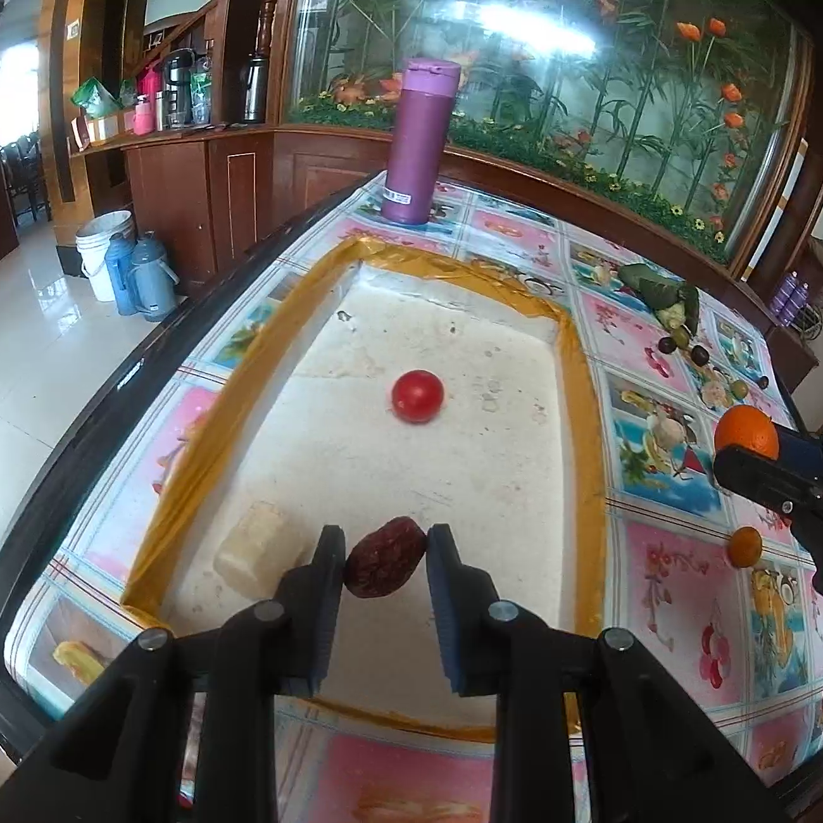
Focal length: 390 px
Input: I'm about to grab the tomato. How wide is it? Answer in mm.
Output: Probably around 31 millimeters.
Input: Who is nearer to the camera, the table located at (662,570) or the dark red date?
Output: Closer: the dark red date
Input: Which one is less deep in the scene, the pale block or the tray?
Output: The pale block is the nearer one.
